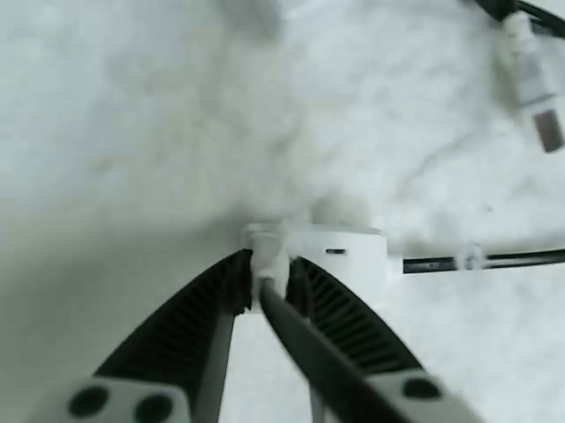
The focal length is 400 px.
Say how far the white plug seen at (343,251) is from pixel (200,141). Around 0.065 metres, point to point.
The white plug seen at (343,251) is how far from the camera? Roughly 0.142 metres.
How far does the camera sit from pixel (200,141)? That's 0.147 metres.
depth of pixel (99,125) About 0.144 metres from the camera.
